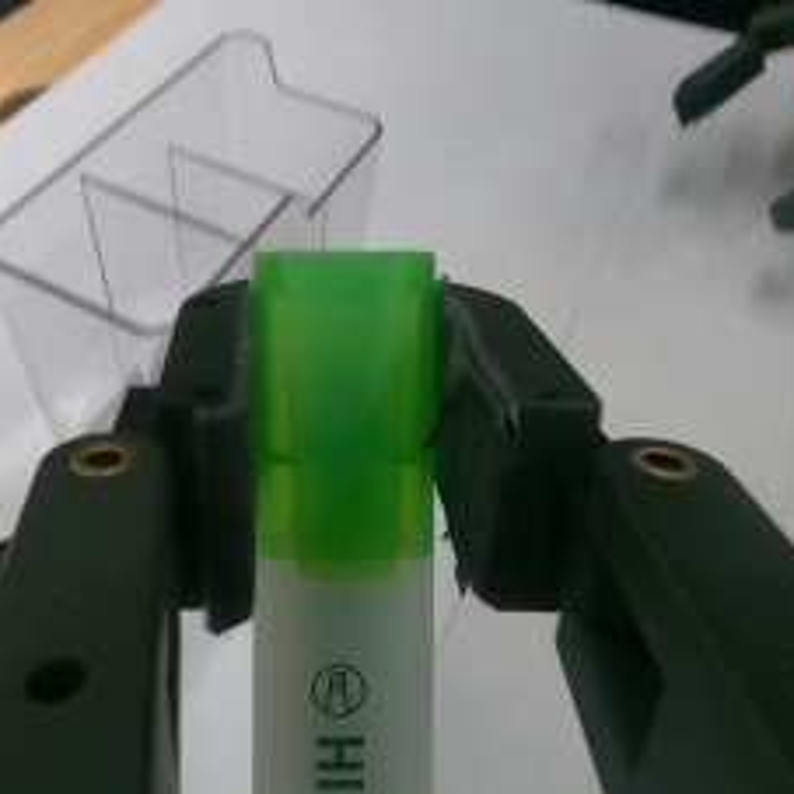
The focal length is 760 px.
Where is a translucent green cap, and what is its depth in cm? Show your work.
Pixel: (344, 306)
Edges: (344, 253), (344, 575)
Size in the image = 575 - 253 = 322 px
Real size ≈ 4.3 cm
Distance from the camera = focal length × real size / size in the image = 760 × 4.3 / 322 = 10.1 cm
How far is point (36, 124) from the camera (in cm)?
39.5
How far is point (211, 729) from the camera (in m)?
0.22
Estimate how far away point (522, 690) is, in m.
0.23
